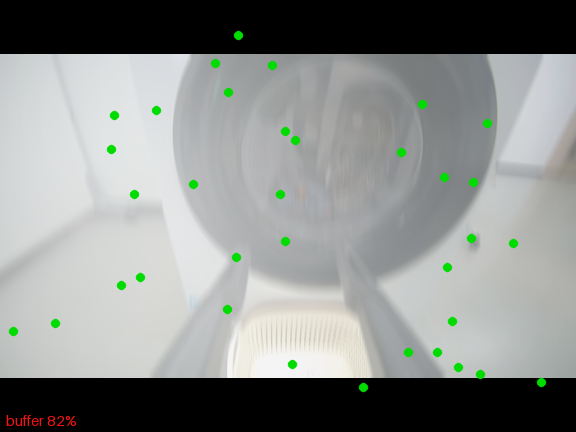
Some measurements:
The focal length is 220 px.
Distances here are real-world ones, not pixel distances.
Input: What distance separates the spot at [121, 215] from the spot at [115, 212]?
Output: That's roughly 4.1 cm.
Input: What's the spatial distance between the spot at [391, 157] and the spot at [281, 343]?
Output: My estimate is 46.9 cm.
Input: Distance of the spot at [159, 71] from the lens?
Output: The camera is 27.8 cm from the spot at [159, 71].
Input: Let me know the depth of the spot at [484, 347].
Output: It's about 67.9 cm away.
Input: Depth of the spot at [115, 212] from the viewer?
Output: Its depth is about 98.0 cm.
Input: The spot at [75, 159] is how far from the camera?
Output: I'd say 85.9 cm.
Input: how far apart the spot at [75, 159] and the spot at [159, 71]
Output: Close to 92.2 cm.
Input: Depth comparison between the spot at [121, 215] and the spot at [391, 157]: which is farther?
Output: It's the spot at [121, 215].
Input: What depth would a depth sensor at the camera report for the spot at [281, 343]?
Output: Approximately 52.6 cm.
